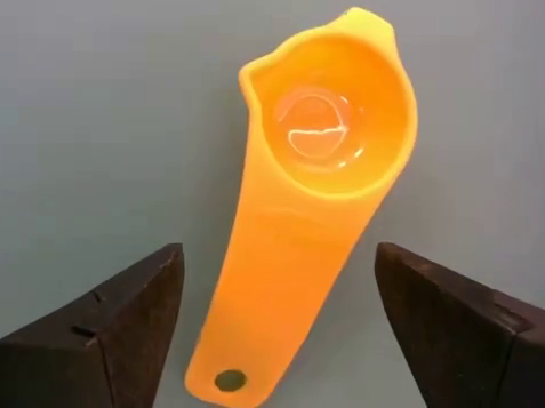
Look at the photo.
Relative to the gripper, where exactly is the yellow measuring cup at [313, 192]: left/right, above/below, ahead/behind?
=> right by 5 millimeters; up by 25 millimeters; back by 7 millimeters
